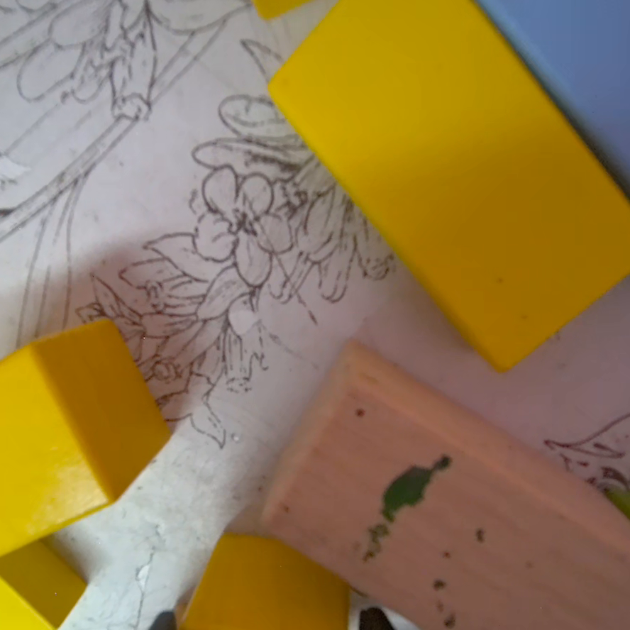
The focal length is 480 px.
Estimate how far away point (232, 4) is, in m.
0.090
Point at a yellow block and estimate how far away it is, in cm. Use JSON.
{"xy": [404, 90], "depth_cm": 7.6}
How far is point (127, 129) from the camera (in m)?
0.098
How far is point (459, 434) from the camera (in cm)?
7.6
